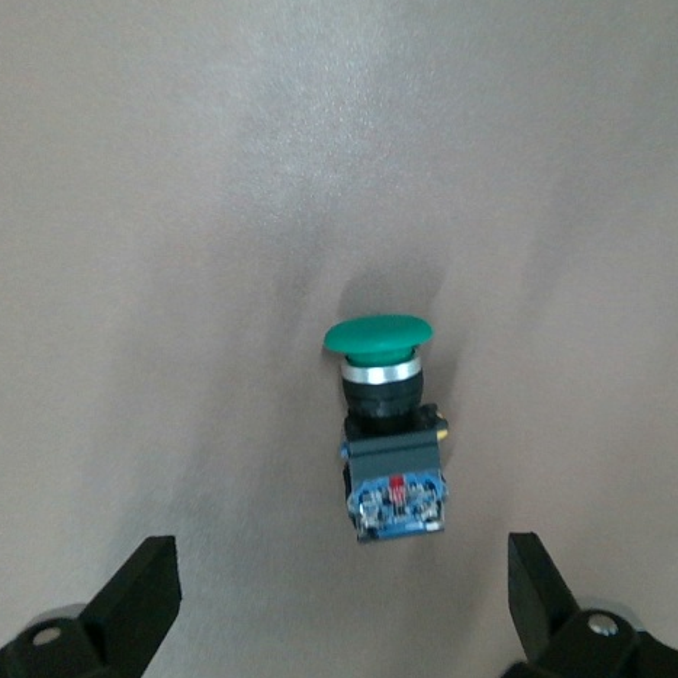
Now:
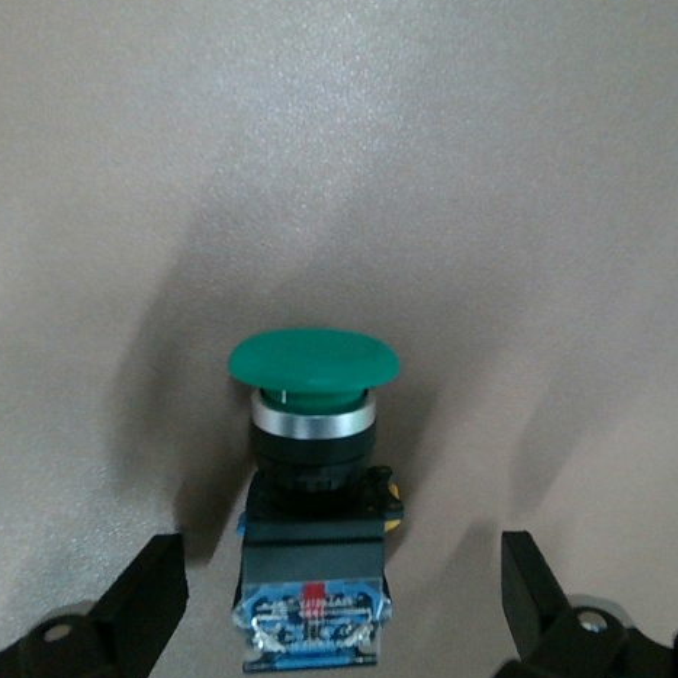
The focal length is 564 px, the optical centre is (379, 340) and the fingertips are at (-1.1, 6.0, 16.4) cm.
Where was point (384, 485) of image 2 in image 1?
[432, 413]
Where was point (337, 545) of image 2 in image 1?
[407, 450]
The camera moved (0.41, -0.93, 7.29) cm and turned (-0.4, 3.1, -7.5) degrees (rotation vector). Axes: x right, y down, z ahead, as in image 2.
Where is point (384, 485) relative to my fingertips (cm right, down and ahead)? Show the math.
Same point in image 1: (432, 413)
Lens distortion: small
Without the rotation = (432, 413) rotated by (0.4, -3.1, 7.5) degrees = (392, 413)
Shift in y = 413 - 485 = -72 px
Pixels from centre = 413 - 340 = 73 px
Depth = (focal length × move down - pixels from centre × move ahead) / shift = (564 × (-0.93) - 73 × 7.29) / (-72) = (-524.52 - 532.17) / (-72) = -1056.69 / (-72) = 14.7 cm
Right of the camera = (x - centre x) × depth / focal length = (384 - 379) × 14.7 / 564 = 0.1 cm
Down from the camera = (y - centre y) × depth / focal length = (485 - 340) × 14.7 / 564 = 3.8 cm
Offset = (right, down, depth) - fingertips = (0.1, 3.8, 14.7) - (-1.1, 6.0, 16.4) = (1.2, -2.2, -1.7) cm
Would the fingertips close on that exact spot? no
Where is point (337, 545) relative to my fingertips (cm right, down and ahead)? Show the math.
Same point in image 1: (407, 450)
Lens distortion: small
Without the rotation = (407, 450) rotated by (0.4, -3.1, 7.5) degrees = (362, 447)
Shift in y = 447 - 545 = -98 px
Pixels from centre = 447 - 340 = 107 px
Depth = (focal length × move down - pixels from centre × move ahead) / shift = (564 × (-0.93) - 107 × 7.29) / (-98) = (-524.52 - 780.03) / (-98) = -1304.55 / (-98) = 13.3 cm
Right of the camera = (x - centre x) × depth / focal length = (337 - 379) × 13.3 / 564 = -1.0 cm
Down from the camera = (y - centre y) × depth / focal length = (545 - 340) × 13.3 / 564 = 4.8 cm
Offset = (right, down, depth) - fingertips = (-1.0, 4.8, 13.3) - (-1.1, 6.0, 16.4) = (0.1, -1.2, -3.1) cm
Would the fingertips close on that exact spot? maybe
